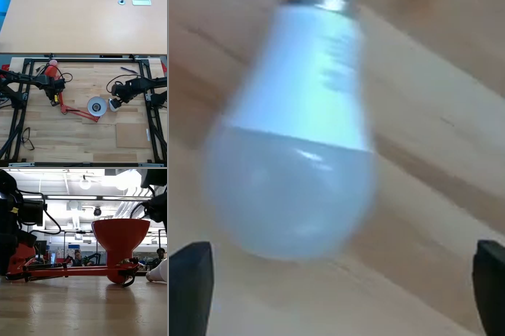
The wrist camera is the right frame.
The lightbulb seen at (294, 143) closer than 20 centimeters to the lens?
Yes
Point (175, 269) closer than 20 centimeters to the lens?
Yes
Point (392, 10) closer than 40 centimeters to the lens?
Yes
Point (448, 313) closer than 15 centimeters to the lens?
No
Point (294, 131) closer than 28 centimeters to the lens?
Yes
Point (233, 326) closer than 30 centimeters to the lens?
Yes
